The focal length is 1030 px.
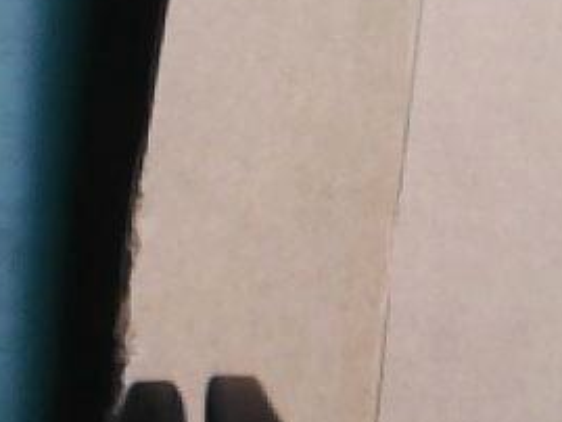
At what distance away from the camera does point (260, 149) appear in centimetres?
23.4

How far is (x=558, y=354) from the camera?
0.333 meters

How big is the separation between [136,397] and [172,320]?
0.112 m

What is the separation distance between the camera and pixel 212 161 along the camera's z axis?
8.81 inches

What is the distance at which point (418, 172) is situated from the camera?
0.275 metres

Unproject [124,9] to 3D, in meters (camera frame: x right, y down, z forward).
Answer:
(-0.031, -0.040, 0.204)

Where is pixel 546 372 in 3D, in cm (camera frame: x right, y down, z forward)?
(8.1, 5.0, 33.0)

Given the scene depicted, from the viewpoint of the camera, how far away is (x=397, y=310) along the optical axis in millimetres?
276

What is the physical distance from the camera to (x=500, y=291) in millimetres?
308

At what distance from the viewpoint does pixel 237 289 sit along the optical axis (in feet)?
0.766

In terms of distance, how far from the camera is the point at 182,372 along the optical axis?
224 millimetres

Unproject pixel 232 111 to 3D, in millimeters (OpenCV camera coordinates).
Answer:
(-11, -22, 227)

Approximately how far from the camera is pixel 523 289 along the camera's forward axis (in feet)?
1.036

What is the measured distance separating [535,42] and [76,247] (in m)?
0.165

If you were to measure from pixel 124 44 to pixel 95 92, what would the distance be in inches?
0.48

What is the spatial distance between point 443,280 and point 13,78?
0.144m

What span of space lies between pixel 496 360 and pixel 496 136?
66 millimetres
